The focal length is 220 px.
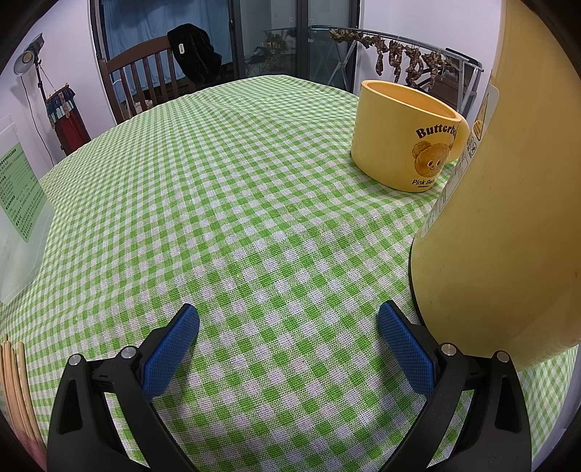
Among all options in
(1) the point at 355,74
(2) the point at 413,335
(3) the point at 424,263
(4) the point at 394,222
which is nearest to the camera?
(2) the point at 413,335

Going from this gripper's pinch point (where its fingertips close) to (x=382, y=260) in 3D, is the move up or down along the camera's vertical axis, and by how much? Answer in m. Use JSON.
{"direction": "up", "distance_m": 0.024}

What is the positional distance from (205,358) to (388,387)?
96mm

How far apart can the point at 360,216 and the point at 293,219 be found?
4.7 centimetres

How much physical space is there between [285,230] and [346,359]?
8.8 cm

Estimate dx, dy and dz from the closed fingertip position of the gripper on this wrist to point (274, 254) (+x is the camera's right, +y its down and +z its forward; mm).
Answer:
(-10, -28, 7)

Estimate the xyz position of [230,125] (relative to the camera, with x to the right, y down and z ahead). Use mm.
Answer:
(-75, -146, 251)

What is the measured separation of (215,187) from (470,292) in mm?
187

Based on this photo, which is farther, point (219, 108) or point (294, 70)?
point (294, 70)

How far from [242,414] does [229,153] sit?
0.217 metres

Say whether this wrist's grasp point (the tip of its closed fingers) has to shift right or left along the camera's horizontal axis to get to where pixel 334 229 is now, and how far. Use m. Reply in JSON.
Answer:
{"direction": "right", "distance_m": 0.029}

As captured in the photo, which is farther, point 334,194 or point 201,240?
point 334,194

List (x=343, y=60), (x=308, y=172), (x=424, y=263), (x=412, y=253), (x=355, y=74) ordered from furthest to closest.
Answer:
(x=355, y=74)
(x=343, y=60)
(x=308, y=172)
(x=412, y=253)
(x=424, y=263)

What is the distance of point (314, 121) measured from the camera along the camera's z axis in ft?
0.825

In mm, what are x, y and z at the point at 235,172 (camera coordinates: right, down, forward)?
(-47, -60, 187)

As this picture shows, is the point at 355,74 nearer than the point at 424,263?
No

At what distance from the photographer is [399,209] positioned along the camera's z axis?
0.155 meters

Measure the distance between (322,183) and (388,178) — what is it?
0.183 ft

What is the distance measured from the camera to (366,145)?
16.7cm

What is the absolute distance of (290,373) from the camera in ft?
0.313

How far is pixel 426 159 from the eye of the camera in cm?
14.1

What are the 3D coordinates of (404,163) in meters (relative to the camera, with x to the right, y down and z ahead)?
(0.090, -0.060, 0.150)

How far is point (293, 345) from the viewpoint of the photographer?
10.4 centimetres

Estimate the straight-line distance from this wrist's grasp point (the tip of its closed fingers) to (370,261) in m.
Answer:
0.055

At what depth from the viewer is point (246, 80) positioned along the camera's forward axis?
0.412 meters

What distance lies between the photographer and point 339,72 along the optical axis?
1.776m

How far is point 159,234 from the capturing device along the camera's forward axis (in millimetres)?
148
